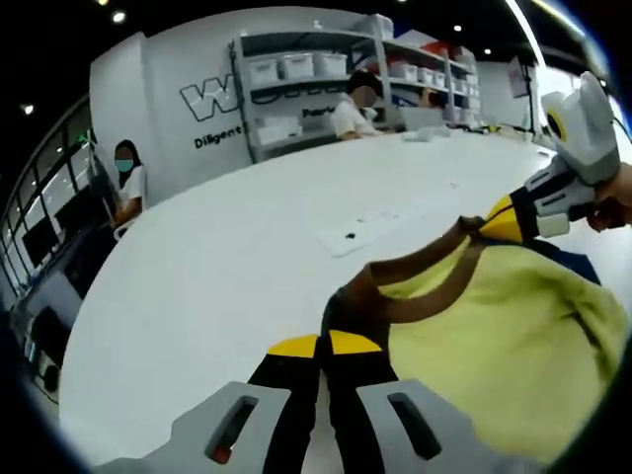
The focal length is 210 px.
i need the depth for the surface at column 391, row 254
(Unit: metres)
Roughly 0.192 m
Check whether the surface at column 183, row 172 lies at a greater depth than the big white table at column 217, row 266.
Yes
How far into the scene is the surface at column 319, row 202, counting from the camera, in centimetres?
Roughly 31.4 cm
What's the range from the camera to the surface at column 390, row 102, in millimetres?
Roughly 1873 mm
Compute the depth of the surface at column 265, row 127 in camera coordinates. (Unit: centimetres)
Roughly 157.9 cm
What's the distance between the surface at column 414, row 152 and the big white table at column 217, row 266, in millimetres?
Roughly 564 mm
